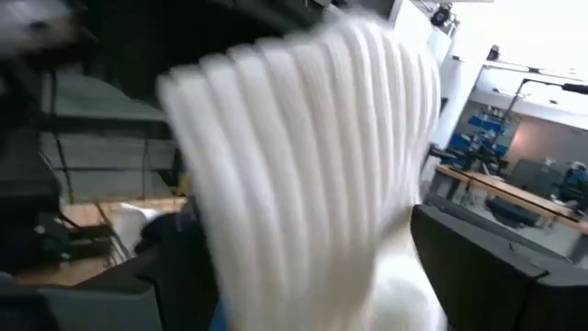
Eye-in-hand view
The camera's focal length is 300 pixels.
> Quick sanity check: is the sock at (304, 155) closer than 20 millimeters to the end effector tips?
no
